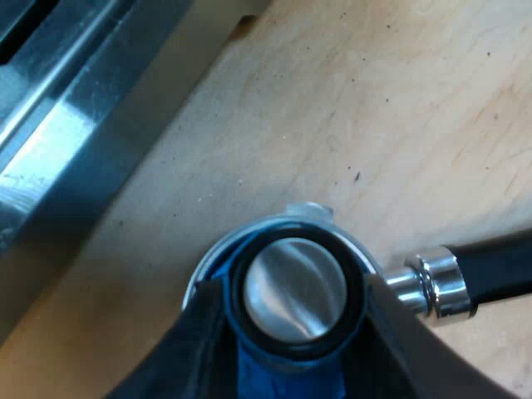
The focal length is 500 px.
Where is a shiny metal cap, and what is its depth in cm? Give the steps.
Pixel: (295, 289)
Edge pixels: (258, 253), (331, 327)
Apparent span = sqrt((331 - 258)^2 + (327 - 253)^2) = 104 px
Actual span ≈ 1.8 cm
Distance = focal length * actual span / apparent span = 500 * 1.8 / 104 = 8.7 cm
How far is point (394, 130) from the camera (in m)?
0.173
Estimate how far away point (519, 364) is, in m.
0.170
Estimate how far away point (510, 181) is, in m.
0.177
